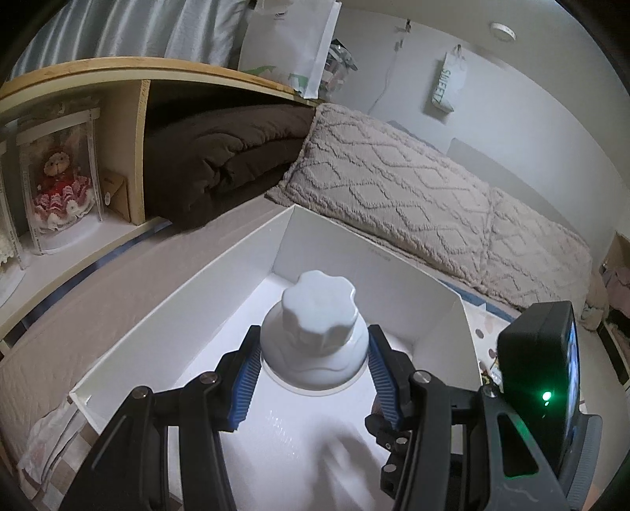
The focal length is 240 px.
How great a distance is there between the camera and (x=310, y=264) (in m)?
0.34

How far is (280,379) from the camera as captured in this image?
0.323 feet

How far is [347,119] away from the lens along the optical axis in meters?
0.61

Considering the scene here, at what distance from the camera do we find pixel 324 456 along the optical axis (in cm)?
18.3

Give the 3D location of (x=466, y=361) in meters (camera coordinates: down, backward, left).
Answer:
(0.099, -0.209, -0.166)

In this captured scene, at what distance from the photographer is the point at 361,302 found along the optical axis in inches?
13.48

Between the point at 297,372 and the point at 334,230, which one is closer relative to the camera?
the point at 297,372

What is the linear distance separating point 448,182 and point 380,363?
71.5 cm

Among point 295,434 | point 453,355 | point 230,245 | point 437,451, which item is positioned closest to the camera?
point 437,451

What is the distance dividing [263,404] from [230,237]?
12.47 inches

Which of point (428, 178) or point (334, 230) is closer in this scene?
point (334, 230)

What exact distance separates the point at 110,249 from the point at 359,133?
2.191 feet

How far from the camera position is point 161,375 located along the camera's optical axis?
155mm

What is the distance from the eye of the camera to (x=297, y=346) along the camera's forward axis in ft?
0.29

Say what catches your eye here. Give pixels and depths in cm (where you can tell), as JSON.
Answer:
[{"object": "scalloped cap", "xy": [315, 338], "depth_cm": 8.2}, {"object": "wooden shelf", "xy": [138, 149], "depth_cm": 26.2}, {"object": "white box", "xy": [441, 338], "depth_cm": 28.2}, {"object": "brown blanket", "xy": [221, 157], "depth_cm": 35.7}, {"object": "doll", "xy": [59, 185]}]

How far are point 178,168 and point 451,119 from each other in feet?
3.78

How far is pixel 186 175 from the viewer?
0.33 m

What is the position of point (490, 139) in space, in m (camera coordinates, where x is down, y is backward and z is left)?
(-0.629, -0.799, -0.858)
